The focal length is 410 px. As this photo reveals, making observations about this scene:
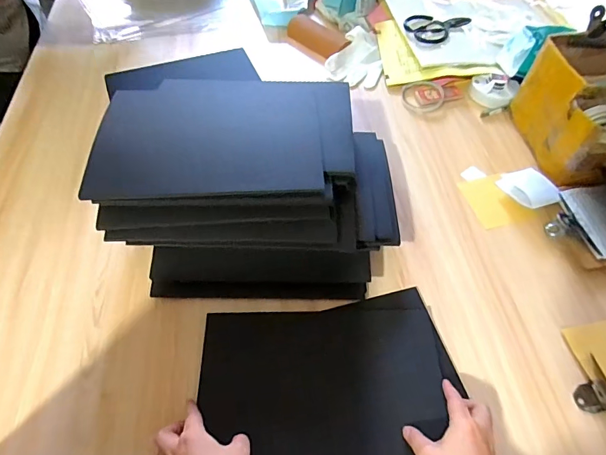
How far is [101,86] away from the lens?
0.837 meters

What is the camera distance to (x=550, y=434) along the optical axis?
487 mm

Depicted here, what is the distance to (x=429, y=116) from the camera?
2.698 feet

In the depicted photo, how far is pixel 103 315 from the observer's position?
1.818 feet

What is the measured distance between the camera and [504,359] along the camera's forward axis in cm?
53.8

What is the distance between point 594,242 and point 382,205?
33.8cm

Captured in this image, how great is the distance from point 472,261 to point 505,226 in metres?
0.092

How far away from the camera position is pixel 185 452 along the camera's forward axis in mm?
391

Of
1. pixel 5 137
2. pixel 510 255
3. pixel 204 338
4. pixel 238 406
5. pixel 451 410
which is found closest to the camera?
pixel 451 410

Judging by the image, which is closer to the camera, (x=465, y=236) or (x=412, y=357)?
(x=412, y=357)

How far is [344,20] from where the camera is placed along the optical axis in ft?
3.258

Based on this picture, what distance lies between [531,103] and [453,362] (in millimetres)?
514

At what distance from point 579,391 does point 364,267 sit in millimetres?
308

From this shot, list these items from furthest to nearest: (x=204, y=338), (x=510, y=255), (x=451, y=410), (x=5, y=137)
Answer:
(x=5, y=137) > (x=510, y=255) > (x=204, y=338) > (x=451, y=410)

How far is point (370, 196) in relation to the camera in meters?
0.583

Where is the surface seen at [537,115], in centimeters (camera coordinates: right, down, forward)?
(42.4, -20.2, 74.0)

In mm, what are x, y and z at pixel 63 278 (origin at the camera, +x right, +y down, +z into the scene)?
(-342, 72, 584)

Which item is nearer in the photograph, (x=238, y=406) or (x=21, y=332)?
(x=238, y=406)

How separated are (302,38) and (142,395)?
2.658ft

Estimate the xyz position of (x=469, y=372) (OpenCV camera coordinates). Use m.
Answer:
(0.214, 0.187, 0.526)

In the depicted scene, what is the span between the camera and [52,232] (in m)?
0.626

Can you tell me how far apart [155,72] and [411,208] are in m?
0.618

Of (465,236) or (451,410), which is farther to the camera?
(465,236)
